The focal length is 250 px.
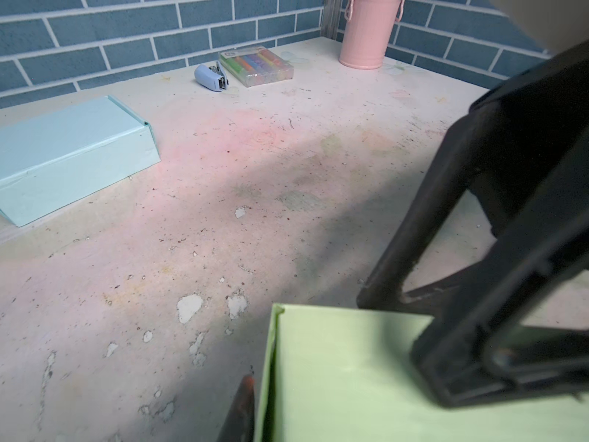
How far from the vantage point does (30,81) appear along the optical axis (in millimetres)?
386

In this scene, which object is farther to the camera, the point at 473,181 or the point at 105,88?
the point at 105,88

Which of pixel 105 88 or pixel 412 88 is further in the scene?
pixel 412 88

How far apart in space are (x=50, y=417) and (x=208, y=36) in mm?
647

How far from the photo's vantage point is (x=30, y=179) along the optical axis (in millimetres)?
201

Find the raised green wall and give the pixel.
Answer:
[344,382]

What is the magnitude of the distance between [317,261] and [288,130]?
0.216 m

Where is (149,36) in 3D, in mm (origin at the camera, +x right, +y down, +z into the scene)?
(-282, -331, 477)

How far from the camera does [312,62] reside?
57.7 cm

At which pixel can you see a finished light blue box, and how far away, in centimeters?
(56,153), 21.7 centimeters

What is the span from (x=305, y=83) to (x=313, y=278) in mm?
403

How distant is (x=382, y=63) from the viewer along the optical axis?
600mm

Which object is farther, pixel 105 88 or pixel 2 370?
pixel 105 88

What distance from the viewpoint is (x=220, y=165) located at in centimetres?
29.7

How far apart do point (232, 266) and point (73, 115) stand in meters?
0.256

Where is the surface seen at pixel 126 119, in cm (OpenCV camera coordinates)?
(-19.1, -10.7, 27.0)

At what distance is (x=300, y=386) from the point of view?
6.2 cm

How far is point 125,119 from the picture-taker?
0.878 ft

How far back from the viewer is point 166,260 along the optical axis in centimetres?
20.0
